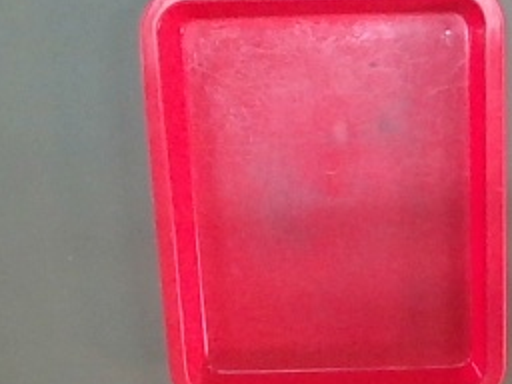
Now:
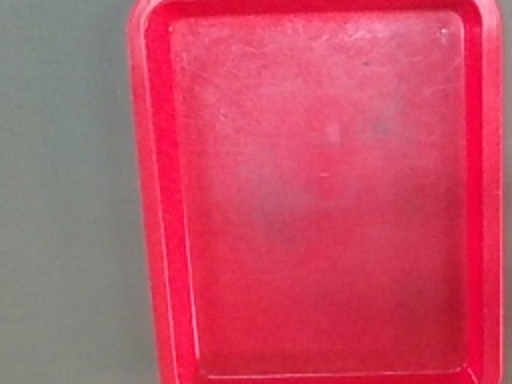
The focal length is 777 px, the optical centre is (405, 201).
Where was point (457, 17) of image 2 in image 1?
[461, 18]
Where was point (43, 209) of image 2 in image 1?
[55, 206]
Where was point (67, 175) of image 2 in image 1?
[79, 173]
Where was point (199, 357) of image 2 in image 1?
[207, 352]
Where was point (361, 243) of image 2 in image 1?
[366, 240]
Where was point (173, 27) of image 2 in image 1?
[184, 28]
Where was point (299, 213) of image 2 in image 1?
[306, 210]
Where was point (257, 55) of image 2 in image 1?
[265, 56]
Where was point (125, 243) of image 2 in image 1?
[135, 240]
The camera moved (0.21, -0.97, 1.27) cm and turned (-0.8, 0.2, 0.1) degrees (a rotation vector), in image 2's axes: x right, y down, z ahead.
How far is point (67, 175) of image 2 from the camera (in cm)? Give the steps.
Same point in image 1: (79, 173)
Lens distortion: small
With the camera's turn undone = (79, 173) rotated by (0.8, -0.2, -0.1) degrees = (76, 163)
Shift in y = 163 − 175 = -12 px
Pixels from centre = 163 − 201 = -38 px
Depth = (focal length × move down − pixels from centre × move ahead) / shift = (777 × (-0.97) − (-38) × 1.27) / (-12) = (-753.69 − (-48.26)) / (-12) = -705.43 / (-12) = 58.8 cm
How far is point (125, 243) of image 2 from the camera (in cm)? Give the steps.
Same point in image 1: (135, 240)
Lens distortion: small
With the camera's turn undone = (135, 240) rotated by (0.8, -0.2, -0.1) degrees = (132, 230)
Shift in y = 230 − 243 = -13 px
Pixels from centre = 230 − 201 = 29 px
Depth = (focal length × move down − pixels from centre × move ahead) / shift = (777 × (-0.97) − 29 × 1.27) / (-13) = (-753.69 − 36.83) / (-13) = -790.52 / (-13) = 60.8 cm
